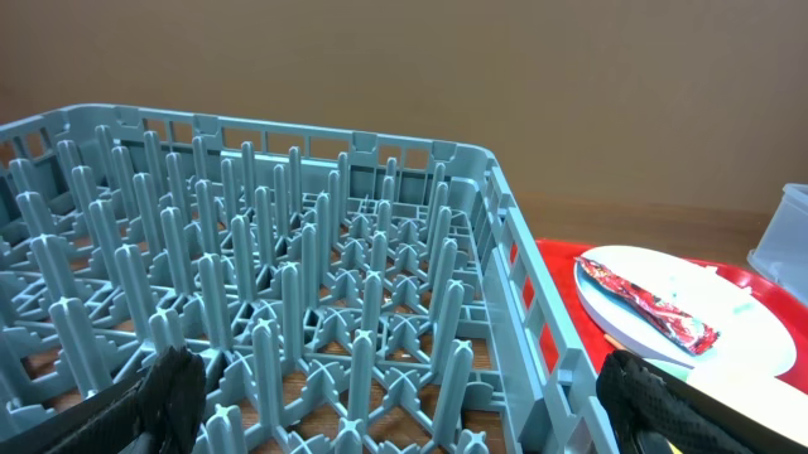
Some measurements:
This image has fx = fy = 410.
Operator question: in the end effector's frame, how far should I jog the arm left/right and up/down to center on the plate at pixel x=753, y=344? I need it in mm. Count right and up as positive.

+311, -180

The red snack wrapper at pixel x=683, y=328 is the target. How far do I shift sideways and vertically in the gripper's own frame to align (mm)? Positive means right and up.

+247, -166

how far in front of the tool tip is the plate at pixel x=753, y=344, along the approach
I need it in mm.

209

